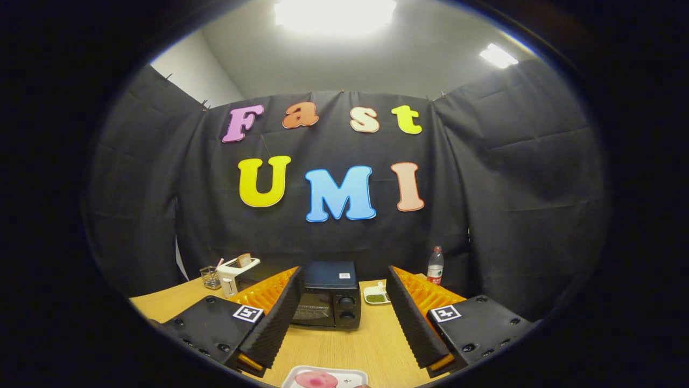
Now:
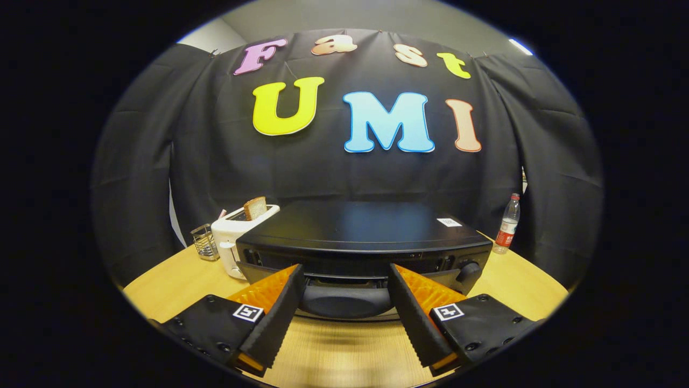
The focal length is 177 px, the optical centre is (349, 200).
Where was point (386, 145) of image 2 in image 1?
[337, 216]
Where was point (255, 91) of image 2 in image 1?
[239, 165]
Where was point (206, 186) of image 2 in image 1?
[206, 238]
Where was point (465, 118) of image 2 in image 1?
[409, 179]
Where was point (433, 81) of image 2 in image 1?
[382, 145]
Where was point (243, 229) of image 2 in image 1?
[237, 272]
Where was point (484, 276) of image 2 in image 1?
hidden
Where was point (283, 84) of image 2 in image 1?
[260, 161]
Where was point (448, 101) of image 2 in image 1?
[393, 166]
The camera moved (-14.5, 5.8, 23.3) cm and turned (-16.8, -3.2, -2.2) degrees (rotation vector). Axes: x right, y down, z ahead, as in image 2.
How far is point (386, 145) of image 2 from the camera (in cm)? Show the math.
Match in image 1: (337, 216)
Lens distortion: too large to triangulate
Depth by eye ≈ 60.7 cm
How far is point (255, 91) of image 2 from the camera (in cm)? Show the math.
Match in image 1: (239, 165)
Lens distortion: too large to triangulate
Depth by eye ≈ 55.2 cm
